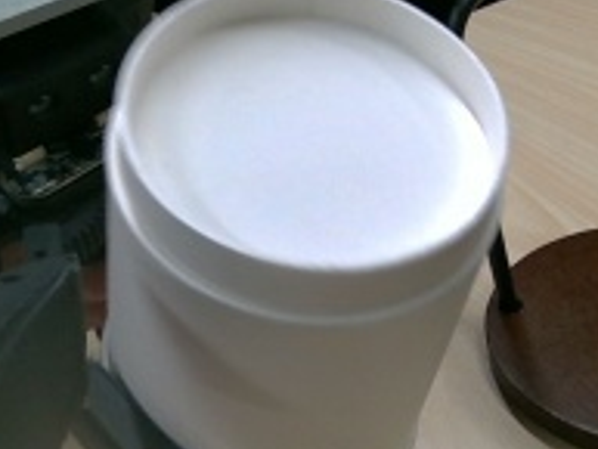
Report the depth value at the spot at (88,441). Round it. The depth is 6 in.
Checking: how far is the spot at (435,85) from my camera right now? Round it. Somewhere near 4 in.
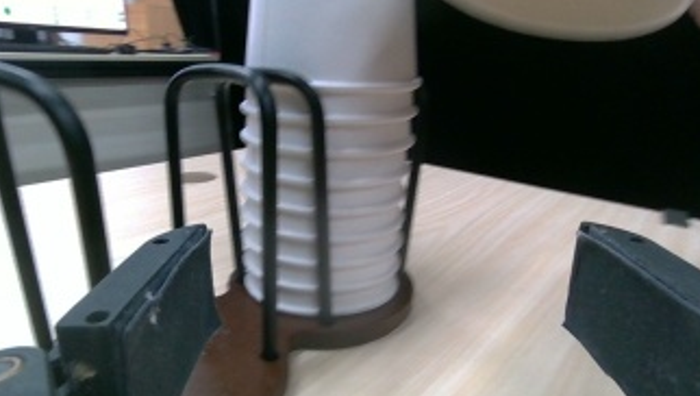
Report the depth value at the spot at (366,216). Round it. The depth is 9 in.
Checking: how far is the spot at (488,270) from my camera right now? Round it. Somewhere near 13 in.
